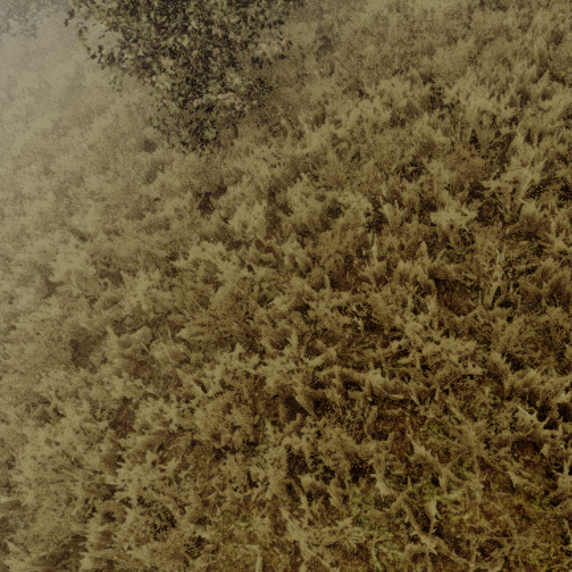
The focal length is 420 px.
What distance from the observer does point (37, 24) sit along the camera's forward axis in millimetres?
12594

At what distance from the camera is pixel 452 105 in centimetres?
565

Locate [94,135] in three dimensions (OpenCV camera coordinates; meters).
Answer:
(-3.23, -2.51, 7.04)

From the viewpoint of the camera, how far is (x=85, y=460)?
3962 millimetres

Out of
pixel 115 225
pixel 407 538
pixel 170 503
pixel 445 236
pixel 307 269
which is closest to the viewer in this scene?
pixel 407 538

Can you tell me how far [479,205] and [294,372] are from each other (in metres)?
2.40

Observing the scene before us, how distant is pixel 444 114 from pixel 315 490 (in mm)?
4733

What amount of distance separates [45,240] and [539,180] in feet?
20.3

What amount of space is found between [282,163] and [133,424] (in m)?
3.67

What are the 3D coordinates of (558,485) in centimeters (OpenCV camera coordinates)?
(181, 134, 289)

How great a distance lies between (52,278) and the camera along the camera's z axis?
530 cm

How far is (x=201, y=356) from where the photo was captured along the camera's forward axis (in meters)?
4.60

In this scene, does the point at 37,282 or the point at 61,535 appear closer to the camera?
the point at 61,535

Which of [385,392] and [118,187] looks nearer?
[385,392]

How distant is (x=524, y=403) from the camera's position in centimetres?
330

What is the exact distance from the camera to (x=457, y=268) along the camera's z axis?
410cm

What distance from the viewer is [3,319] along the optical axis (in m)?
5.83

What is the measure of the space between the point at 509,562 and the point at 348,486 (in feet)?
3.75

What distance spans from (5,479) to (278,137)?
5.66 metres

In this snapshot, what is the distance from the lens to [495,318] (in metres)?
3.65

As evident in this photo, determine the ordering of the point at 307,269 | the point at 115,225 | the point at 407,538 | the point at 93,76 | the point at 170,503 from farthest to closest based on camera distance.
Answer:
the point at 93,76 > the point at 115,225 > the point at 307,269 > the point at 170,503 > the point at 407,538

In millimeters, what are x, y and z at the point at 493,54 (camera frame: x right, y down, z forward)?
(2394, -2679, 5234)

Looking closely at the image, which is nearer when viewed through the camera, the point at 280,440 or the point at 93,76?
the point at 280,440
